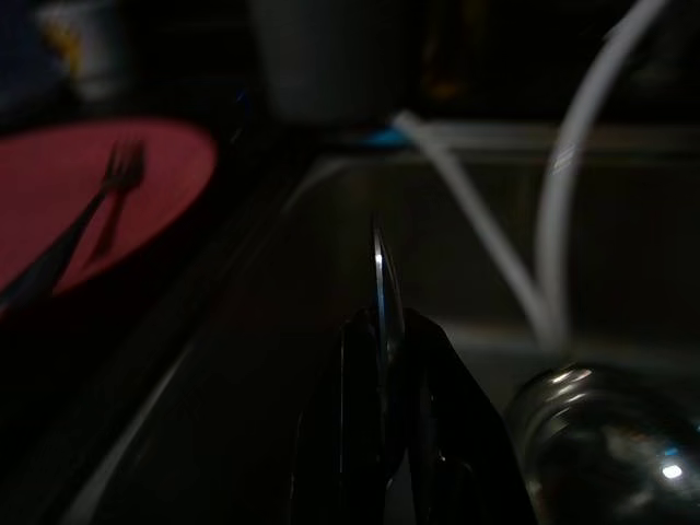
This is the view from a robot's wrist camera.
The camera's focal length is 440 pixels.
How far does the point at [185, 158] lie from the point of view of this shot? Answer in centimeters.
=> 25.7
What's the z-distance of the point at [256, 229] from the camera? Answer in centimeters.
=> 26.4
What is the depth value of the point at [105, 398]? Answer in centimeters.
=> 16.1
